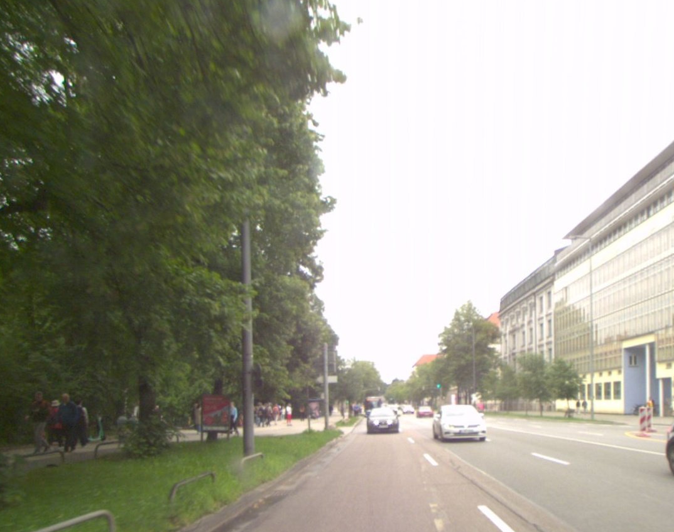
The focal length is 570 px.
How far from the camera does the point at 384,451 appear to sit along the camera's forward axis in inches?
763

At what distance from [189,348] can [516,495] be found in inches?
242

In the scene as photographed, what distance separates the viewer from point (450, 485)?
35.4 feet

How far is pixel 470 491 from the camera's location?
9990 mm

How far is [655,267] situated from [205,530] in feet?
176

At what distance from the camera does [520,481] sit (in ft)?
36.3

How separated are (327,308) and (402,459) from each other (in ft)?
207

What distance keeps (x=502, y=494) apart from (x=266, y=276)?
801cm

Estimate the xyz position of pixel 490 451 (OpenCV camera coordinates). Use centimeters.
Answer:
(514, 607, 1786)

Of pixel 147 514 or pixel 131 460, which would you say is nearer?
pixel 147 514

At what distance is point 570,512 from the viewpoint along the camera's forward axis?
25.0 feet

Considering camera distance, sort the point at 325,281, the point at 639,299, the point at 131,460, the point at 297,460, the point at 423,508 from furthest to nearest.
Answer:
the point at 639,299
the point at 325,281
the point at 297,460
the point at 131,460
the point at 423,508

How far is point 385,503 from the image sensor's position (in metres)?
9.17

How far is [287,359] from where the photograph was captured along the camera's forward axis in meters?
19.5

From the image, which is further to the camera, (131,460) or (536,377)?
(536,377)

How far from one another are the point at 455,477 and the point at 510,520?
4.85 metres

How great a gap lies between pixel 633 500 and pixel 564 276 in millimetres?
74555

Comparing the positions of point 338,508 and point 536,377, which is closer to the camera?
point 338,508

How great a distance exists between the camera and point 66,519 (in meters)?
7.03

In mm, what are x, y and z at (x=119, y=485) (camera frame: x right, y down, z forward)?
(-3963, 3961, 10067)

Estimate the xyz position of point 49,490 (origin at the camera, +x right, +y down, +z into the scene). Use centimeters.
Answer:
(-496, 385, 962)

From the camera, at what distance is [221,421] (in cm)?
1963

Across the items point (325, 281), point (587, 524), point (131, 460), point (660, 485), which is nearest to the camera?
point (587, 524)
